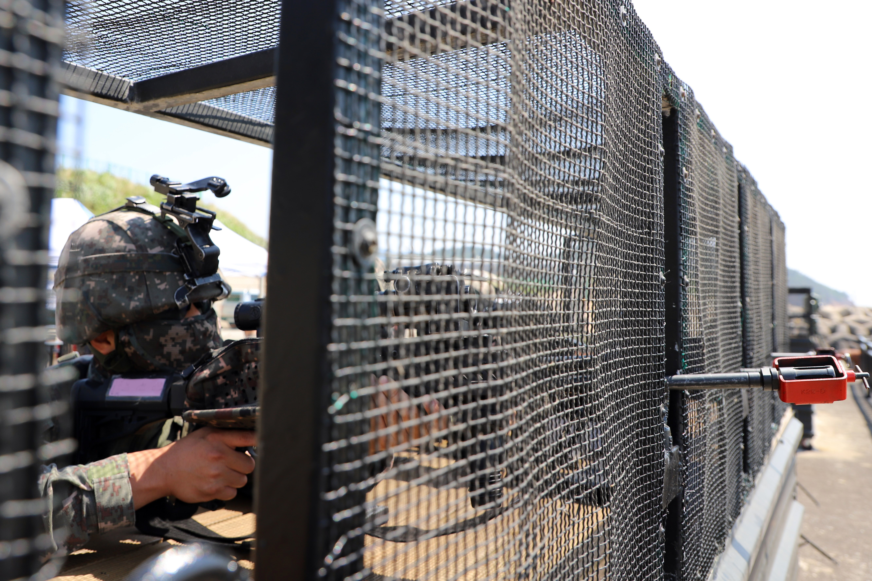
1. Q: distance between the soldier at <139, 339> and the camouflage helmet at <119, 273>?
11.5 centimeters
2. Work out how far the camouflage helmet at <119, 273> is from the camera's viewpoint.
121.4 centimeters
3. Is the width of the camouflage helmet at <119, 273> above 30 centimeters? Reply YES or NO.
NO
